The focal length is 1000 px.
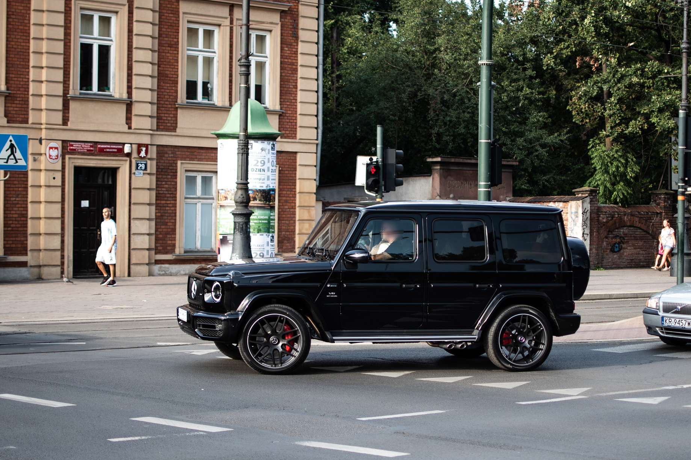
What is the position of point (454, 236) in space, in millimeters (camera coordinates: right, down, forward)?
(1222, 72, 11243)

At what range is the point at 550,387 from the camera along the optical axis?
33.7ft

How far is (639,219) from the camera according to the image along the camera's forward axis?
109ft

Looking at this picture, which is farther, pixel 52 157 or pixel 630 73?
pixel 630 73

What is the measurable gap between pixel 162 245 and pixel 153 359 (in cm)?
1478

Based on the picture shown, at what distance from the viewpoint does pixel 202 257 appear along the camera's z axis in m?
27.0

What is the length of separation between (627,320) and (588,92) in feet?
64.3

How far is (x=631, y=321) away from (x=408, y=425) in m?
9.90

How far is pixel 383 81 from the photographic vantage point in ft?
119

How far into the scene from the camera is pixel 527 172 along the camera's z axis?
122ft

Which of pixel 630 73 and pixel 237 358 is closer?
pixel 237 358

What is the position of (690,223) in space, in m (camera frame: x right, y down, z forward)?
(11.94, -0.21, 34.49)

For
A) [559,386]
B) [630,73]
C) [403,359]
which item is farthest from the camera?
[630,73]

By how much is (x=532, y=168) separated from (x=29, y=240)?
64.3 feet

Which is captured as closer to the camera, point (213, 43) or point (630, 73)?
point (213, 43)

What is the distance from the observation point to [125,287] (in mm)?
23324

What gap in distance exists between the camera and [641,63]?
1405 inches

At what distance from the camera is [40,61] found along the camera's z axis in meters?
24.7

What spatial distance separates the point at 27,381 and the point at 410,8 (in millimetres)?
29564

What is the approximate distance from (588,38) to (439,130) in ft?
20.2

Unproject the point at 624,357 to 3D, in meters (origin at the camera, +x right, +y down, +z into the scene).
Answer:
(3.59, 1.64, 12.80)

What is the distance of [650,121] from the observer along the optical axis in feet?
114

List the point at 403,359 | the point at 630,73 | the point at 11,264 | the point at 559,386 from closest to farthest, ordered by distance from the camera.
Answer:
1. the point at 559,386
2. the point at 403,359
3. the point at 11,264
4. the point at 630,73
